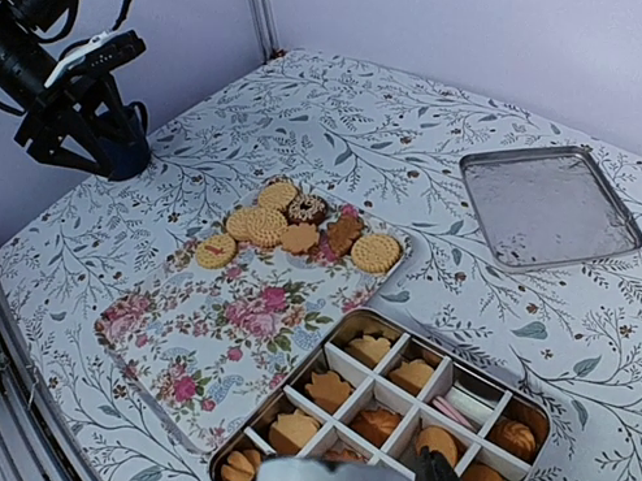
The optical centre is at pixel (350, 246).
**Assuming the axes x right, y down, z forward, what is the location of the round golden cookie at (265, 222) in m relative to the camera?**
[-0.091, -0.025, 0.474]

